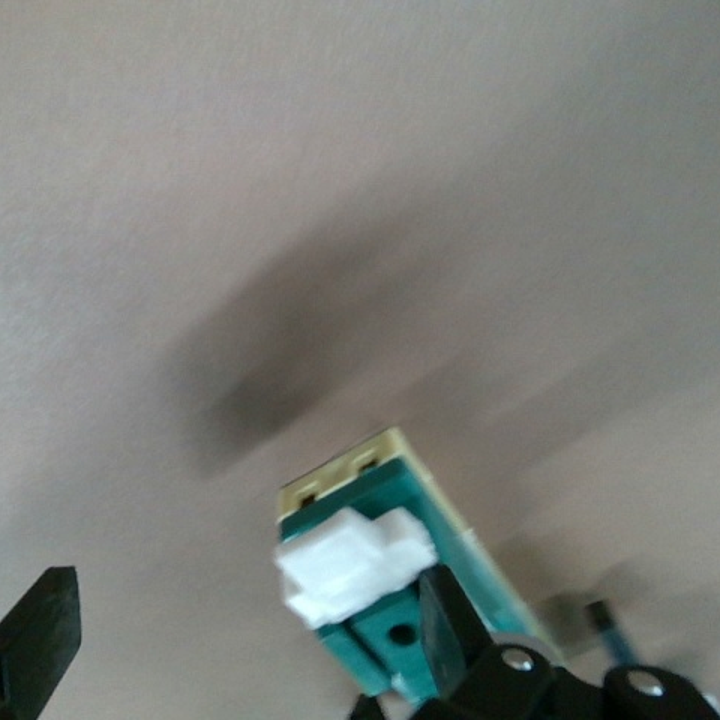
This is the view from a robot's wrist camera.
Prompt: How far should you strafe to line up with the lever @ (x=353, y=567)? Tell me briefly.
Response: 1.1 inches to the right.

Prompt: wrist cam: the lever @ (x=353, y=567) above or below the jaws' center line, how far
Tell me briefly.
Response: Approximately 0.3 inches up.

